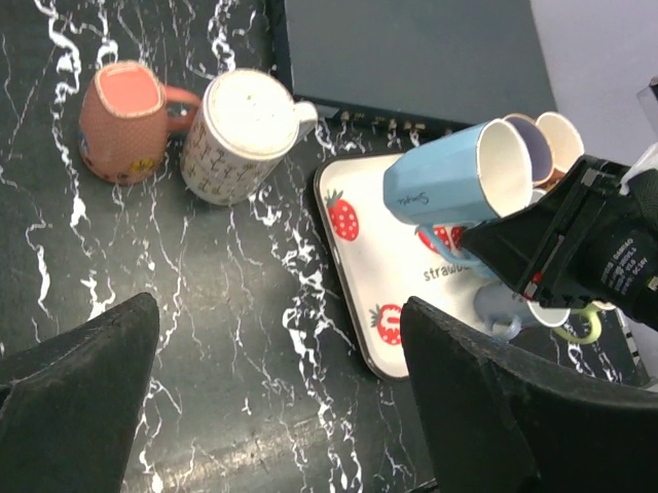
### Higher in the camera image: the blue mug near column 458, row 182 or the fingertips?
The blue mug near column 458, row 182

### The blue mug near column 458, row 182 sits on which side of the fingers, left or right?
Right

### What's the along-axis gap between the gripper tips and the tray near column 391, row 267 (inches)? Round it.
9 inches

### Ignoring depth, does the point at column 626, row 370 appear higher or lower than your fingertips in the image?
Lower

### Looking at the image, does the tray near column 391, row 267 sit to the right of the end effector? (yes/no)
Yes

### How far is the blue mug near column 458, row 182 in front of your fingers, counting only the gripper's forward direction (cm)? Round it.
18 centimetres

